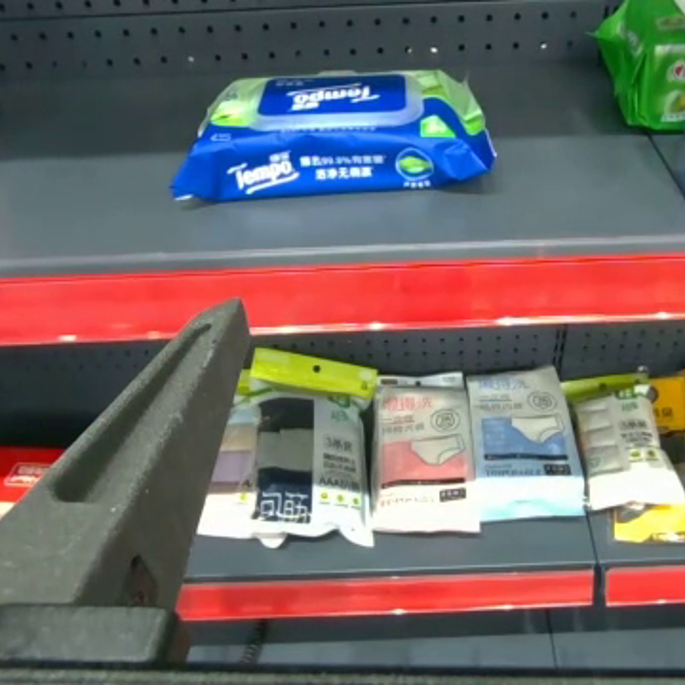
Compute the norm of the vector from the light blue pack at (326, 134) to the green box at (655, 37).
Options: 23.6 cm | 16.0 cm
23.6 cm
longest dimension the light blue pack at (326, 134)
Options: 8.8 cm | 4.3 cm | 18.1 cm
18.1 cm
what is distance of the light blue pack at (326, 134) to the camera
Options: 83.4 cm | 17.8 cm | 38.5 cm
38.5 cm
